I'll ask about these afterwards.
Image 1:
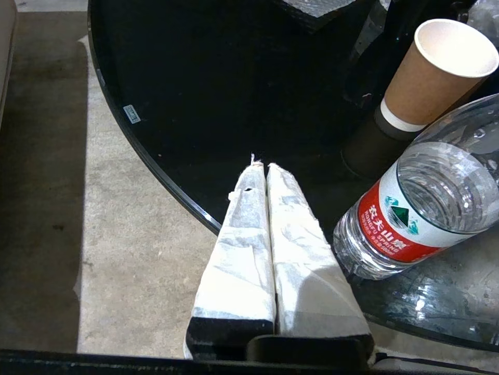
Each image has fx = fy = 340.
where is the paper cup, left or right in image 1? right
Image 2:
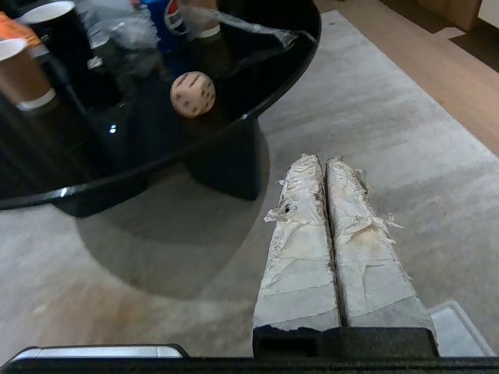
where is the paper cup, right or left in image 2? left
